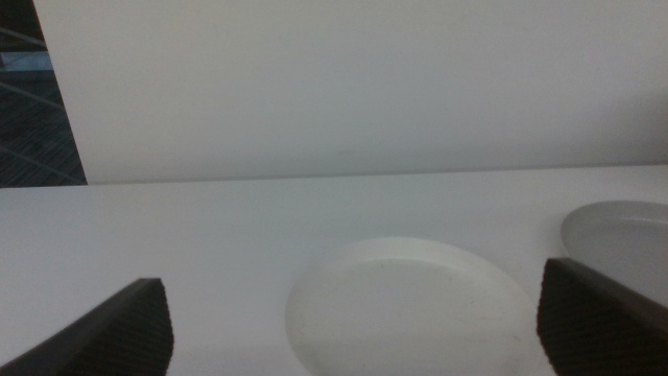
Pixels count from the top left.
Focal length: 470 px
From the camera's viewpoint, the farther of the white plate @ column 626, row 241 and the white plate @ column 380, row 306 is the white plate @ column 626, row 241.
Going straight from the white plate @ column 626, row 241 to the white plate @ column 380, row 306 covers 256 millimeters.
